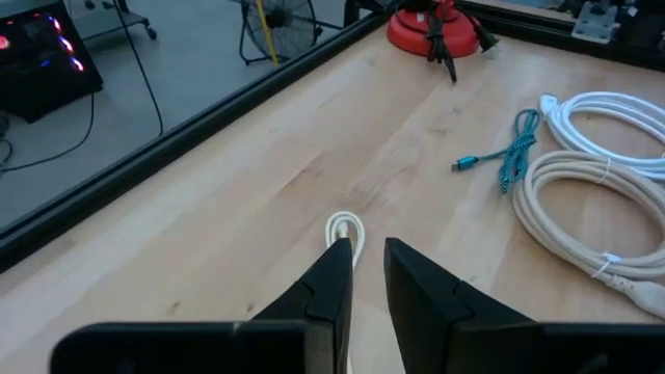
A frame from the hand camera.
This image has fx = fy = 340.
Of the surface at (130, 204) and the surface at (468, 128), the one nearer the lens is the surface at (130, 204).
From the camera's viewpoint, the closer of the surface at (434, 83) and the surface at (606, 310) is the surface at (606, 310).
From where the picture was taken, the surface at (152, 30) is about 259.2 centimetres away.
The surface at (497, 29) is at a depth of 56.6 centimetres.
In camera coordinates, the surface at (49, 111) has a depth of 187.5 centimetres.
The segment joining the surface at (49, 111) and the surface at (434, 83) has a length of 227.4 centimetres.
